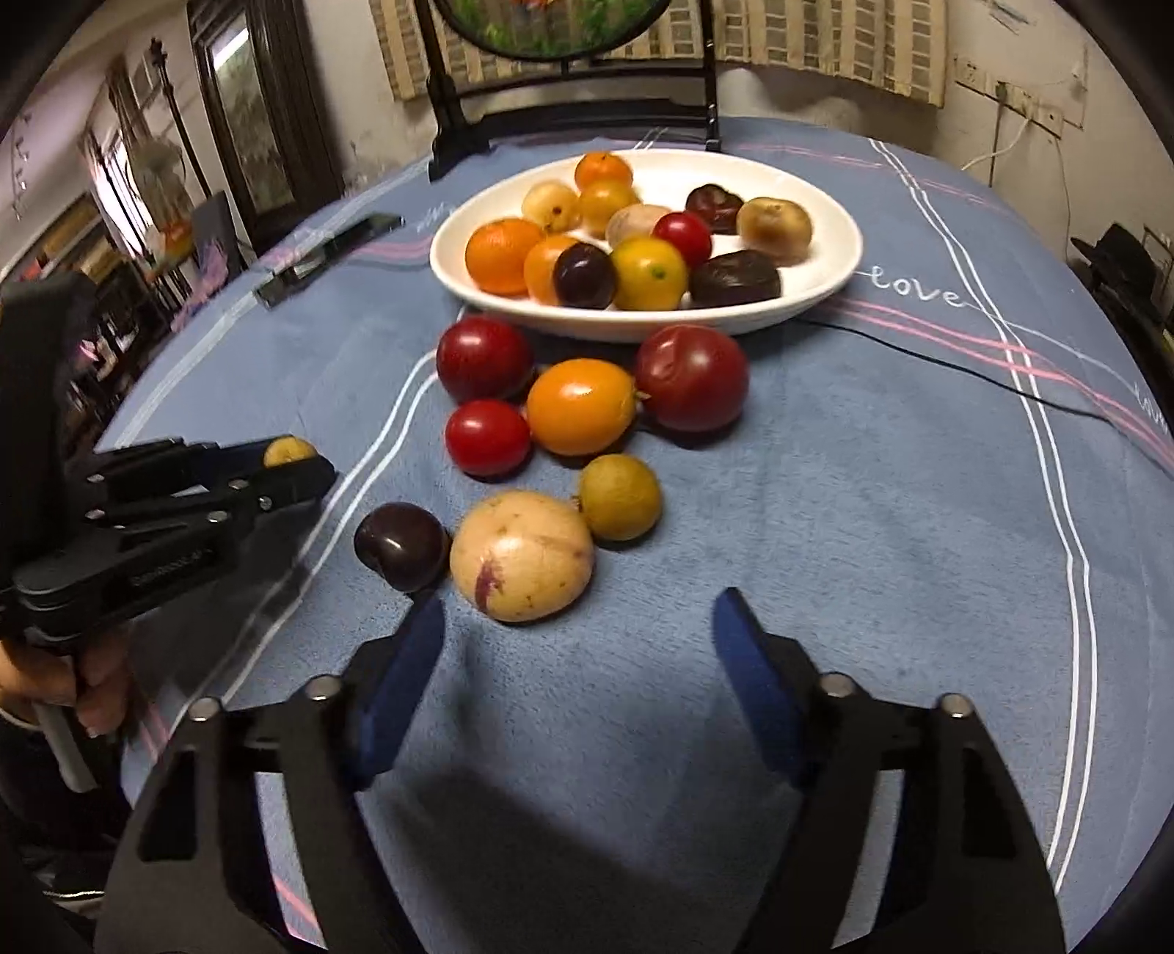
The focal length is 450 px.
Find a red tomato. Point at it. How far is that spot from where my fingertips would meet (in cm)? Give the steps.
Where the fingertips would meet: pixel (585, 603), depth: about 12.9 cm
Red tomato: pixel (486, 435), depth: about 15.3 cm
Ahead = object depth - fingertip depth = 15.3 - 12.9 = 2.4 cm
Right of the fingertips: about -3.4 cm
Down from the fingertips: about -5.1 cm
Straight-line distance = sqrt(ahead^2 + right^2 + down^2) = sqrt(2.4^2 + (-3.4)^2 + (-5.1)^2) = 6.6 cm
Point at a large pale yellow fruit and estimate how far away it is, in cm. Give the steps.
Pixel: (523, 551)
Edges: (454, 581), (588, 530)
Size in pixels = sqrt((588 - 454)^2 + (581 - 530)^2) = 143 px
True size: about 4.0 cm
Distance from the camera = focal length * true size / size in pixels = 450 * 4.0 / 143 = 12.6 cm
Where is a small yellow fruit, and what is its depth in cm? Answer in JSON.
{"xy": [287, 448], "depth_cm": 16.6}
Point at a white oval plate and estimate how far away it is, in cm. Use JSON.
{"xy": [666, 173], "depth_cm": 29.3}
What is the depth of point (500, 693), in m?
0.118
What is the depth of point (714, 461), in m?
0.155
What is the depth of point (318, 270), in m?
0.322
